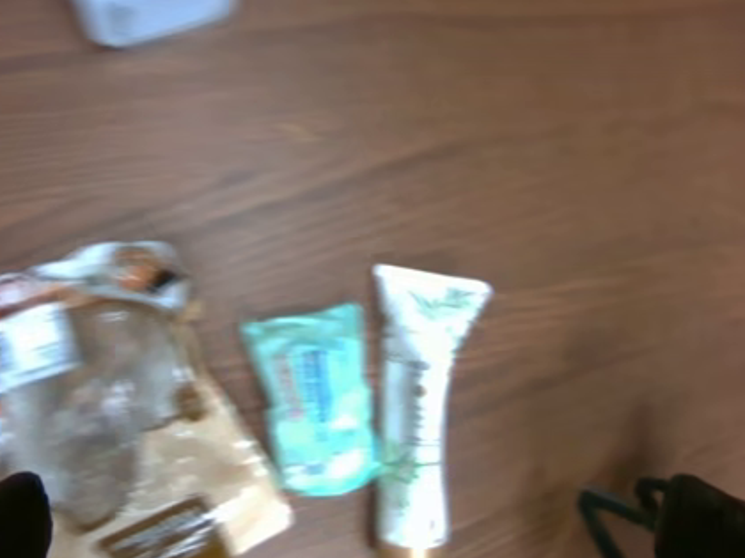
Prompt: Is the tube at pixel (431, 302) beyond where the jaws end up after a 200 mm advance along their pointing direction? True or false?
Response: True

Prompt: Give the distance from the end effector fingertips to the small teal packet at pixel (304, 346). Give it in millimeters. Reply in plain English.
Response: Distance from the fingertips to the small teal packet: 287 mm.

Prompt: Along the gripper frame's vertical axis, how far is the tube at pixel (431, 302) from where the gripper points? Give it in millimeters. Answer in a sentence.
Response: The up/down move of the end effector in its own frame that lines it up with the tube at pixel (431, 302) is 101 mm down.

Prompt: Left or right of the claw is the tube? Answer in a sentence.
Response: Horizontally, the tube is offset from the gripper to the right.

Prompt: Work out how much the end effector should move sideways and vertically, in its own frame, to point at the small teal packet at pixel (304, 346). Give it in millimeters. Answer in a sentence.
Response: To line the gripper up with the small teal packet at pixel (304, 346) in its own frame, it should move 27 mm left and 121 mm down.

